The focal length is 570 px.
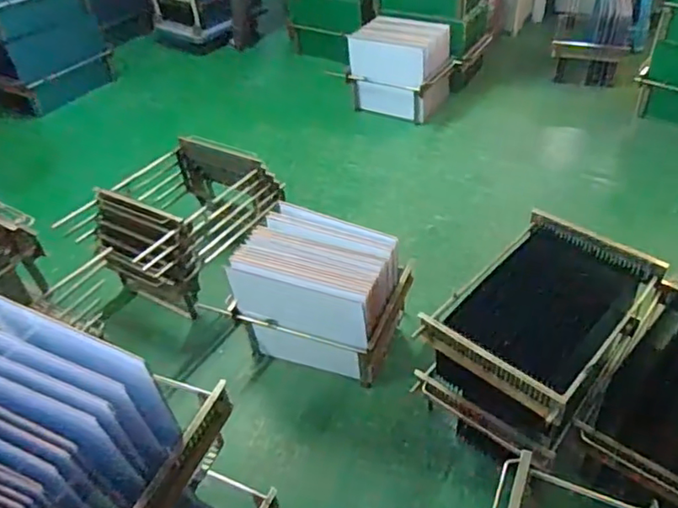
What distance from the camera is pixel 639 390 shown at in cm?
152.0

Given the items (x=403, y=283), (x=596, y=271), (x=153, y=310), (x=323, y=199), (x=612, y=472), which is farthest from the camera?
(x=323, y=199)

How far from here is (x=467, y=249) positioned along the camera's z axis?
2408 millimetres

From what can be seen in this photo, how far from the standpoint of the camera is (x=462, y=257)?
7.803ft

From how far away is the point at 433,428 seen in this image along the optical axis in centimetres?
174.6

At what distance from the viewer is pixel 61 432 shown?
1302mm

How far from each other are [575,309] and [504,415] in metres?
0.438

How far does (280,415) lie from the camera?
6.248 ft

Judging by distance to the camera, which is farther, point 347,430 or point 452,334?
point 347,430

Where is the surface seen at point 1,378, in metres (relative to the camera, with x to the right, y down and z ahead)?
(-0.697, 0.259, 1.235)

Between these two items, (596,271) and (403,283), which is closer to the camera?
(596,271)

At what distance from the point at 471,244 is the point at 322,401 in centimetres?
95.7

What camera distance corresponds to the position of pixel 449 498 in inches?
62.22

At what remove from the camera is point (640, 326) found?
159.8 cm

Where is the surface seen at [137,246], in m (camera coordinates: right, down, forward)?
(-0.704, -0.025, 2.058)

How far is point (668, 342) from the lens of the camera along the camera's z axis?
1520mm

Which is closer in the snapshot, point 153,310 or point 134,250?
point 134,250

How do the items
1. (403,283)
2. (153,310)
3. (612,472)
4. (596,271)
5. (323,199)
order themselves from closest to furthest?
(612,472) < (596,271) < (403,283) < (153,310) < (323,199)

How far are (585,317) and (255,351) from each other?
1124 millimetres

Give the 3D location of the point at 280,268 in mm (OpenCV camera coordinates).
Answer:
(-178, 45, 1783)

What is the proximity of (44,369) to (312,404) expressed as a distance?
882 millimetres

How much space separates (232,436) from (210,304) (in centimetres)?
59.6

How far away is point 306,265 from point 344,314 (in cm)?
19.4
